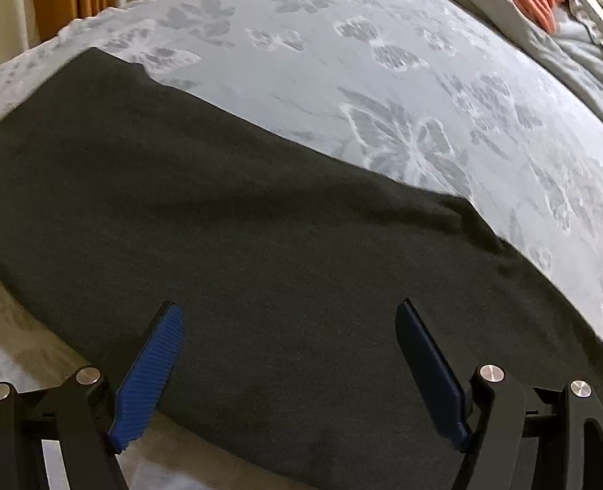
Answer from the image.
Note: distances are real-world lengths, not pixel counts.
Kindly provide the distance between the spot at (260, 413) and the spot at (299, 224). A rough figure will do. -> 10cm.
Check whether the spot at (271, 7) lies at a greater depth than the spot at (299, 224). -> Yep.
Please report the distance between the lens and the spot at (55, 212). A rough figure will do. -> 13cm.
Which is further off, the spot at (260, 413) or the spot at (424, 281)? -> The spot at (424, 281).
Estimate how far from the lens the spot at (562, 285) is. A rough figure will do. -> 26cm.
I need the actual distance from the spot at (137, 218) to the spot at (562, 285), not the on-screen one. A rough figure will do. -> 35cm.
